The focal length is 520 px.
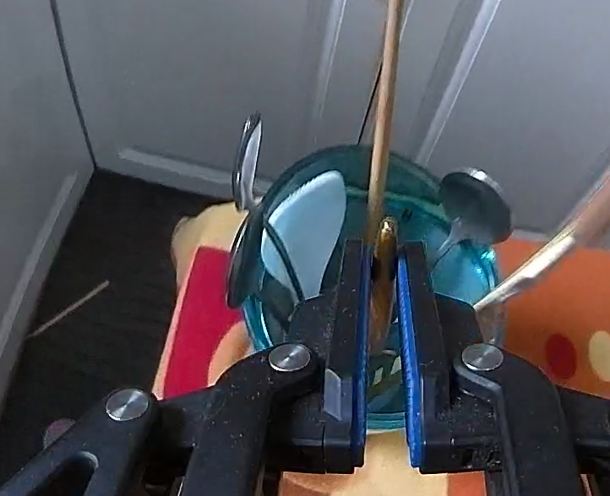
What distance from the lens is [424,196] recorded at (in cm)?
24.7

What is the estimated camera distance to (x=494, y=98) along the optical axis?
0.598m

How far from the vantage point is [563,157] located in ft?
2.185

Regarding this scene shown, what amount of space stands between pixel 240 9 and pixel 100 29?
0.212 metres

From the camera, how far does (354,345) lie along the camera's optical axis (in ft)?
0.289

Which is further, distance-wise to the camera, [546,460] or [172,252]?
[172,252]

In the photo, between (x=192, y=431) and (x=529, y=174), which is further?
(x=529, y=174)

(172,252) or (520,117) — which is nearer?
(520,117)

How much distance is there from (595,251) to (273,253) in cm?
30.5

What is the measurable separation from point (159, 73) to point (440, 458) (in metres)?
0.689

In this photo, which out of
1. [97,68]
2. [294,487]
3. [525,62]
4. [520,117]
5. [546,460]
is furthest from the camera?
[97,68]

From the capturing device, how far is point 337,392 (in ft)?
0.263

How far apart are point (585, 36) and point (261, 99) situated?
42.1cm

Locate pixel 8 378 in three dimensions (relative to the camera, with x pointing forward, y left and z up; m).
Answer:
(0.713, 0.468, -0.227)

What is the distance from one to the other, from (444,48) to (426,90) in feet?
0.236

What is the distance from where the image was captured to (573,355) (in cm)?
34.5

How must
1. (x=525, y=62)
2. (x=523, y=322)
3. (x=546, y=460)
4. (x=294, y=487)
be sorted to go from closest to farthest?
(x=546, y=460) < (x=294, y=487) < (x=523, y=322) < (x=525, y=62)

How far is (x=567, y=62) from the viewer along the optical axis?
1.729ft

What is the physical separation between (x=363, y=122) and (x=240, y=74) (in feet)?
0.579

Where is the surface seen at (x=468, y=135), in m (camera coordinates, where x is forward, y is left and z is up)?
(0.664, -0.220, 0.148)

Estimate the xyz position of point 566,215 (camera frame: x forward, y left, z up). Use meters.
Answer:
(0.786, -0.430, 0.040)

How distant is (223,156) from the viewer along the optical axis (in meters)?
0.806

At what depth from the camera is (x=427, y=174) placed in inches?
9.46
